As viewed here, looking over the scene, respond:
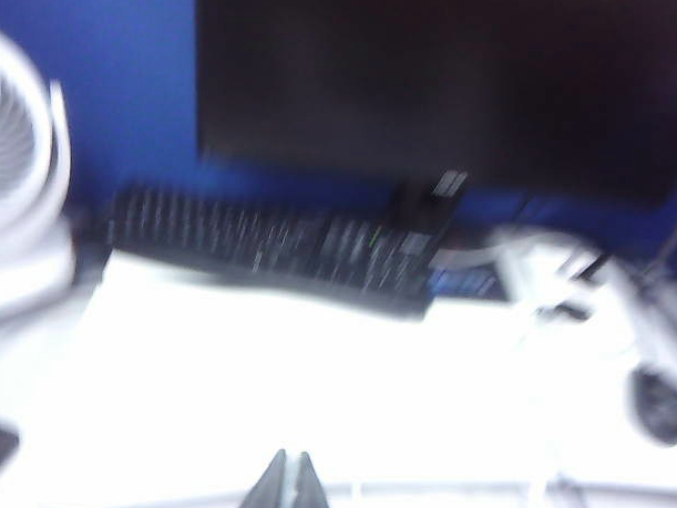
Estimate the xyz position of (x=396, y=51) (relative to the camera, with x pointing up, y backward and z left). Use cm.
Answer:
(21.1, -52.5, -6.0)

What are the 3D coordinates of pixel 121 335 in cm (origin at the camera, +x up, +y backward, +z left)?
(-8.4, -51.7, 22.1)

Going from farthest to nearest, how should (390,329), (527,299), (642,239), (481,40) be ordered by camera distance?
(642,239)
(527,299)
(390,329)
(481,40)

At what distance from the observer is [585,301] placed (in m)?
0.64

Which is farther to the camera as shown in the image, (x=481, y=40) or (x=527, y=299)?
(x=527, y=299)

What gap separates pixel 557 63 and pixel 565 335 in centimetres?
30.9

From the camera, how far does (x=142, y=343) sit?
1.683 ft

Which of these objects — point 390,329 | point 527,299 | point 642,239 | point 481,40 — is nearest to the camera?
point 481,40

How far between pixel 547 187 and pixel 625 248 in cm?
36.0

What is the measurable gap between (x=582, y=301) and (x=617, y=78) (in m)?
0.27

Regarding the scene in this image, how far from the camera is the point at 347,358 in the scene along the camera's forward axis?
0.54 metres

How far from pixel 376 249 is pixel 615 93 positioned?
1.071 ft

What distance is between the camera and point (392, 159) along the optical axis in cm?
60.6

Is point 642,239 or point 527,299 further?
point 642,239

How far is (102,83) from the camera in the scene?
643 millimetres

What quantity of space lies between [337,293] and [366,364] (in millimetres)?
93

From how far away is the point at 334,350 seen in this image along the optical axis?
1.795 feet

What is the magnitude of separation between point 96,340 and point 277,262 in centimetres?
21.0

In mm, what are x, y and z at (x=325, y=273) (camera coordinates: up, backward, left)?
(-24, -602, 16)

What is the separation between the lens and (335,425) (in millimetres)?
470

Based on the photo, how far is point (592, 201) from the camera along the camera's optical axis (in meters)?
0.66

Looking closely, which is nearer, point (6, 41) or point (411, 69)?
point (411, 69)

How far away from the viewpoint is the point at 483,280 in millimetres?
686
